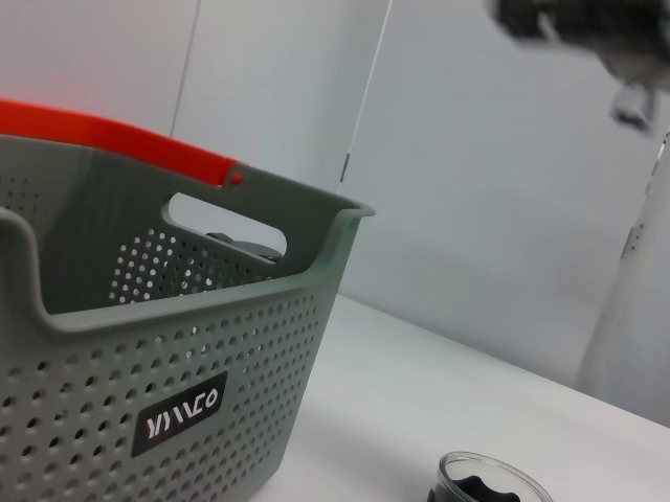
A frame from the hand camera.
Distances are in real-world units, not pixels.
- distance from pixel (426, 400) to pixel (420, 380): 5.2 cm.
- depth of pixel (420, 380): 69.5 cm.
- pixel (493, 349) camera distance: 88.2 cm.
